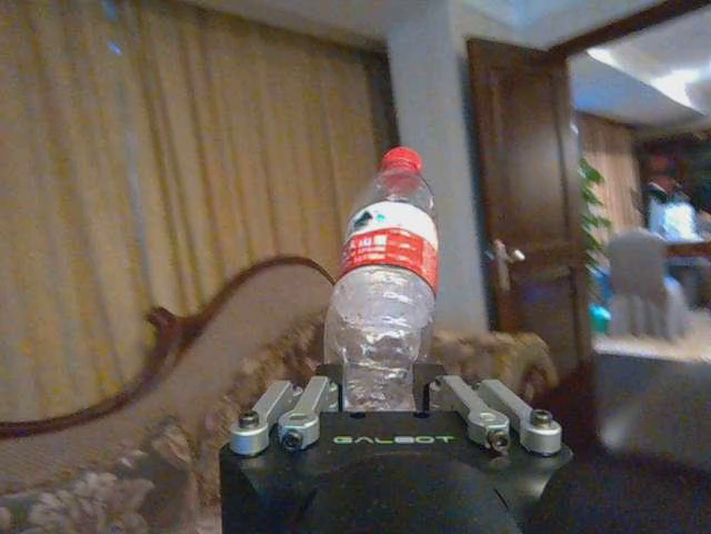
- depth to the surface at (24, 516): 0.98 m
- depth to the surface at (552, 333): 2.41 m
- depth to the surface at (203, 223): 2.10 m
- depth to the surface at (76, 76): 1.74 m
